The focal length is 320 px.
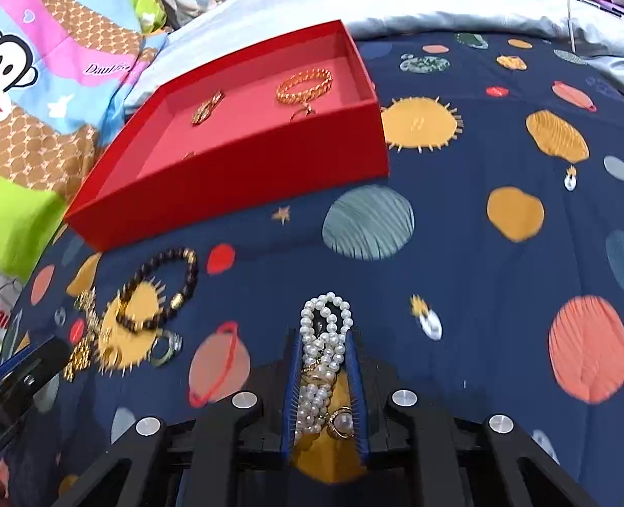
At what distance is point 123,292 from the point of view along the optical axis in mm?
190

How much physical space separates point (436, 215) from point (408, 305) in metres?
0.053

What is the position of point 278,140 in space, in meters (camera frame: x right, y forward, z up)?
(-0.017, 0.156, 0.058)

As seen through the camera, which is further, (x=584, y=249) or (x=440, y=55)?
(x=440, y=55)

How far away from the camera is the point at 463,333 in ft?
0.383

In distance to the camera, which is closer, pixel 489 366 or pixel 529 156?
pixel 489 366

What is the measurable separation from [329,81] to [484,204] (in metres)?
0.198

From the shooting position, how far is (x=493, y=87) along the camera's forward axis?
0.699ft

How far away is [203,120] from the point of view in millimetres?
317

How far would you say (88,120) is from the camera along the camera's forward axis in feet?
1.223

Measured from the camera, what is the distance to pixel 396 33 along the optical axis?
0.329 meters

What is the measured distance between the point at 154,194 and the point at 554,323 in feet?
0.747

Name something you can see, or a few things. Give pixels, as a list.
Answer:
- pearl strand (324, 348)

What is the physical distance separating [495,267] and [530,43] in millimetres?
371

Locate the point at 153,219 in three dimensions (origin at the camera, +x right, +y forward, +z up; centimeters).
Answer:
(-11.1, 20.0, 2.4)

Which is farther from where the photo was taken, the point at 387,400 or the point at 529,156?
the point at 529,156

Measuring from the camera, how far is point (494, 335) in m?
0.111

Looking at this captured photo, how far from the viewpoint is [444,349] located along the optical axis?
0.116 m
